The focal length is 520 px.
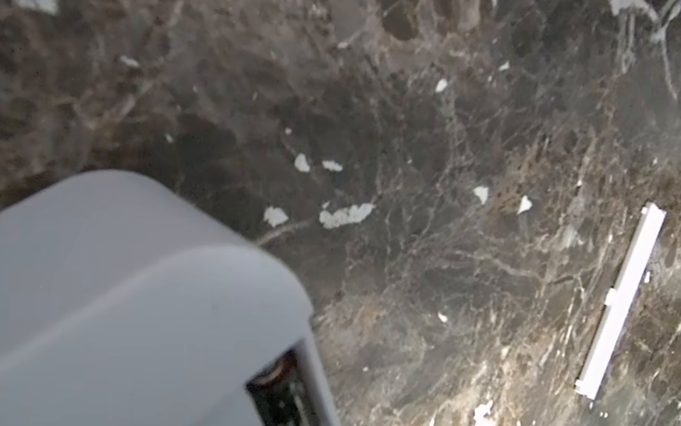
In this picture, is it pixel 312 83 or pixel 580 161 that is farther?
pixel 580 161

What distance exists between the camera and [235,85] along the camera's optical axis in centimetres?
10.8

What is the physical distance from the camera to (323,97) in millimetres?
123

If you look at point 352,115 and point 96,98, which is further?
point 352,115

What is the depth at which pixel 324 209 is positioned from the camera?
131 millimetres

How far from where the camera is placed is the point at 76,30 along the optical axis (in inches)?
3.43

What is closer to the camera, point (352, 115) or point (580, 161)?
point (352, 115)

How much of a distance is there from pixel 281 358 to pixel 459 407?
141mm

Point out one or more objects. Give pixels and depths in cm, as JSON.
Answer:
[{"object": "white cover strip", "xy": [622, 303], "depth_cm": 27.4}]

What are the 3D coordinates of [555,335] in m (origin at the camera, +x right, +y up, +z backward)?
(0.096, -0.052, -0.238)

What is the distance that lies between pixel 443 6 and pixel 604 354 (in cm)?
20.9

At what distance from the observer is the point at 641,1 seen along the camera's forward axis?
0.702 ft

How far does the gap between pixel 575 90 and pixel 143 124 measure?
15.9 cm

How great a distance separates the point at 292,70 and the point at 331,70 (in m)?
0.011

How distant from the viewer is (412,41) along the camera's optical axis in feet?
0.453

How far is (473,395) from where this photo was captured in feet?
0.663

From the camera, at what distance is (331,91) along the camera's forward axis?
125 millimetres

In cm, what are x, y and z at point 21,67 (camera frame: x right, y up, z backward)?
(-5.1, 2.1, -8.3)
